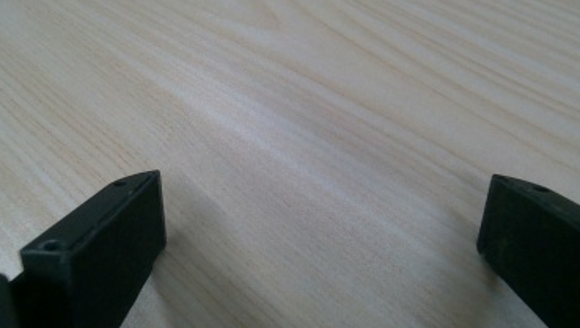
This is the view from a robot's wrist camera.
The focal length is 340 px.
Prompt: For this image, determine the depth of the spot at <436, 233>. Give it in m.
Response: The spot at <436, 233> is at a depth of 0.100 m.

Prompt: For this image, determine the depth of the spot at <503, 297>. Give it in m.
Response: The spot at <503, 297> is at a depth of 0.092 m.

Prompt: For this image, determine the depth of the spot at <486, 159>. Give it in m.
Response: The spot at <486, 159> is at a depth of 0.110 m.

